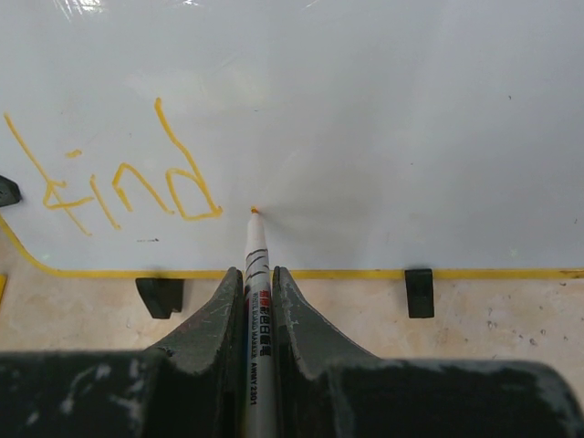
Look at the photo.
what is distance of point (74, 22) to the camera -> 15.9 cm.
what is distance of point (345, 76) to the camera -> 15.4 cm.
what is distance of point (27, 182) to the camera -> 21.9 cm.
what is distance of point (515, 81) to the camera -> 14.5 cm.
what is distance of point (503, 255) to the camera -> 18.9 cm.
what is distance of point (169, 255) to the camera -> 23.2 cm.
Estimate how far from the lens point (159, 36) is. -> 15.8 cm.
